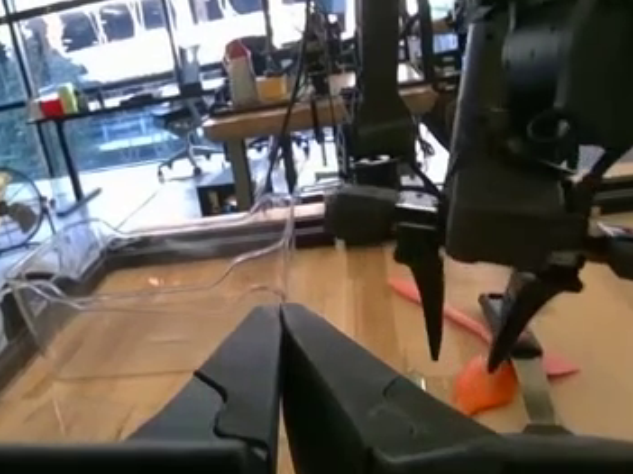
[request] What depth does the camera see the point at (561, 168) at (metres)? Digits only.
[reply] 0.29
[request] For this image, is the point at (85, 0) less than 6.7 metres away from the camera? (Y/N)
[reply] Y.
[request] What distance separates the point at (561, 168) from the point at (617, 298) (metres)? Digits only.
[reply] 0.28
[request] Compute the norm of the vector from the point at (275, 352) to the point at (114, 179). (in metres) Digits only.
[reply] 4.64
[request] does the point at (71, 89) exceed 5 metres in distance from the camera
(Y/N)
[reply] N.
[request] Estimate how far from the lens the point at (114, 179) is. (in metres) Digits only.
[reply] 4.42
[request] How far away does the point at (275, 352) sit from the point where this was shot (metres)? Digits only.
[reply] 0.08
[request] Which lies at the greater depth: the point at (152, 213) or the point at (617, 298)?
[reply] point at (152, 213)
